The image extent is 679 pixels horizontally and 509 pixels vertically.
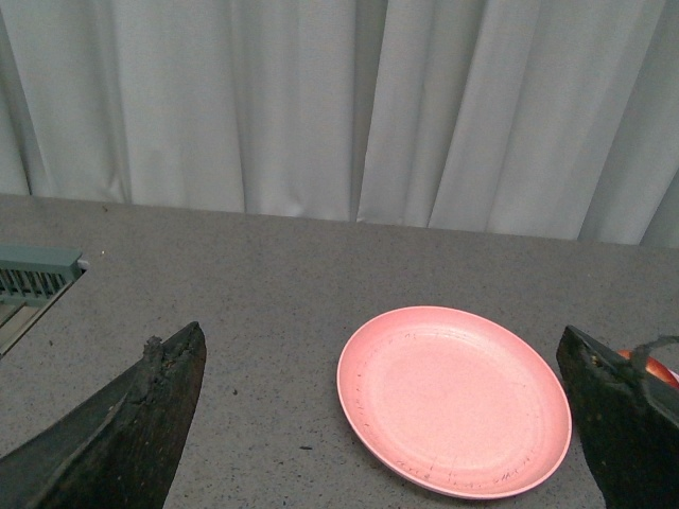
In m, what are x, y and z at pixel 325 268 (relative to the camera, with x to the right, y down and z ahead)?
(-0.020, 0.012, 0.624)

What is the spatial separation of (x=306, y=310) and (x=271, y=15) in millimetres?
414

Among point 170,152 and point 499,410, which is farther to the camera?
point 170,152

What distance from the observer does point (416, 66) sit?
23.79 inches

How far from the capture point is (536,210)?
28.03 inches

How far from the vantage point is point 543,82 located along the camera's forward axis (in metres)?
0.611

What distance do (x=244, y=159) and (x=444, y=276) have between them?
384 millimetres

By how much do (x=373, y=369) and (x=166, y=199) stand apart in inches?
20.51

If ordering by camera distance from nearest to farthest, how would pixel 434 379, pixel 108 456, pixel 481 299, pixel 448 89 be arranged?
pixel 108 456 < pixel 434 379 < pixel 481 299 < pixel 448 89

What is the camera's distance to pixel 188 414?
0.295 ft

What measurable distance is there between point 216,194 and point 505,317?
0.514m

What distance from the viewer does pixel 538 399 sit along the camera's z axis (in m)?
0.423

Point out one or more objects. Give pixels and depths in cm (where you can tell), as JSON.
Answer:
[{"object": "apple", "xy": [658, 367]}, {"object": "plate", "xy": [455, 398], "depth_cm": 42.9}, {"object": "greenish vented fixture", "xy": [32, 278], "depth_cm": 62.1}]

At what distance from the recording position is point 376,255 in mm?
662

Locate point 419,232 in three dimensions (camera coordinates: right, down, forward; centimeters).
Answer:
(13.9, -4.8, 72.9)

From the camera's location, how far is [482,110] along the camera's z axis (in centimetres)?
62.5

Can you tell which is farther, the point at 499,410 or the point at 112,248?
the point at 112,248

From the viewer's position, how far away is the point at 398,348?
47.7cm
